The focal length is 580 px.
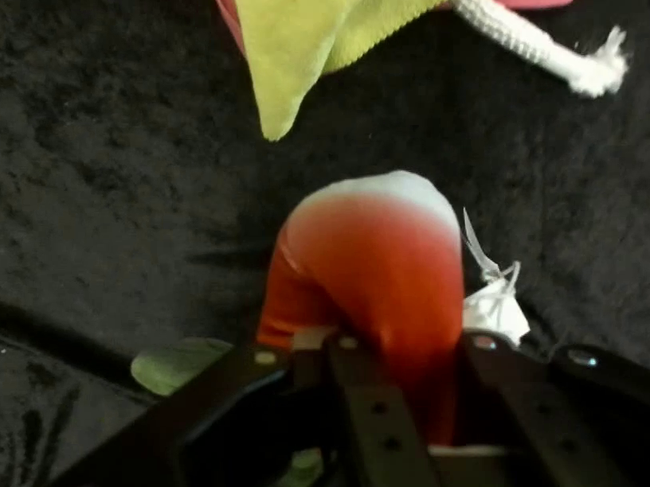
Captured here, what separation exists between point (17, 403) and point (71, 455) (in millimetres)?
43

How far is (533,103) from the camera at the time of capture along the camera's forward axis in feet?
0.996

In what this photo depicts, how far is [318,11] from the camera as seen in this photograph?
0.709 ft

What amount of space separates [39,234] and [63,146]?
0.048 metres

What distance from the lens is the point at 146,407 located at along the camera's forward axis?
320 millimetres

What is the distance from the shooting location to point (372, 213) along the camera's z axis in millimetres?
139

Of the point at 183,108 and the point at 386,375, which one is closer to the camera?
the point at 386,375

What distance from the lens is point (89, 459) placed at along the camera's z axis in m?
0.089

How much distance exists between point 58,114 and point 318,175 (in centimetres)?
13.3

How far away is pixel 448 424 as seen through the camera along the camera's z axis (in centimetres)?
13.5

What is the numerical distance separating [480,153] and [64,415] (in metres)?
0.266

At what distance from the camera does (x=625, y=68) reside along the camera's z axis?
30.3 cm

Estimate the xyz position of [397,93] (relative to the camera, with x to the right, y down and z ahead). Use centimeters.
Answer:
(3.5, -7.5, 29.4)

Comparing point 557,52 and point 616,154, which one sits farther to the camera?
point 616,154

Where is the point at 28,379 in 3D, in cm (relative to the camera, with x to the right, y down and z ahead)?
(-16.3, 7.5, 30.9)

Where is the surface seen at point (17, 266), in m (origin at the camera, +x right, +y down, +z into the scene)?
(-0.161, 0.012, 0.293)

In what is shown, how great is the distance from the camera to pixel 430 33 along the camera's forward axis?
28.9cm

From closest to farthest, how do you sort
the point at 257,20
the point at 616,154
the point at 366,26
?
the point at 257,20 < the point at 366,26 < the point at 616,154

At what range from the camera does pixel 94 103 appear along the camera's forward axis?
0.914ft

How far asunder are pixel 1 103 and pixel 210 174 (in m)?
0.107

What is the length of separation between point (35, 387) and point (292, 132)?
0.647 ft

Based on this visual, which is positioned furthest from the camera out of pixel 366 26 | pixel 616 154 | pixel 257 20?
pixel 616 154

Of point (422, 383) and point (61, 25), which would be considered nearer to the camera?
point (422, 383)
